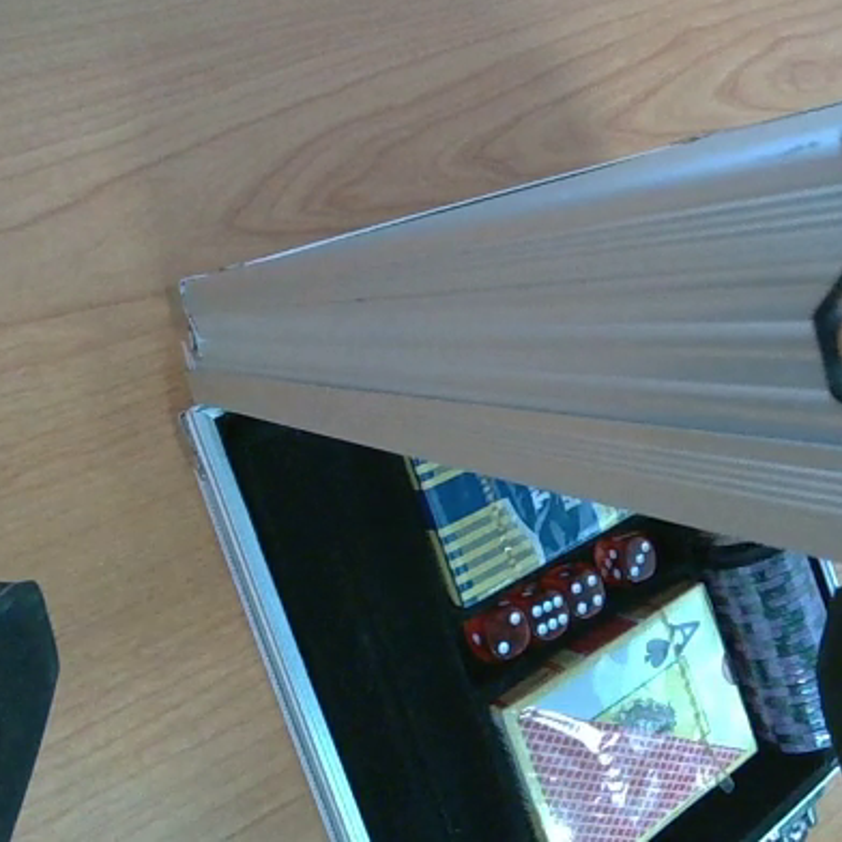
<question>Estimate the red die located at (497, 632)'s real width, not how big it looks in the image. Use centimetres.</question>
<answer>2.0 centimetres</answer>
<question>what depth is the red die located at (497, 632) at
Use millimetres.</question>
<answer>261 millimetres</answer>
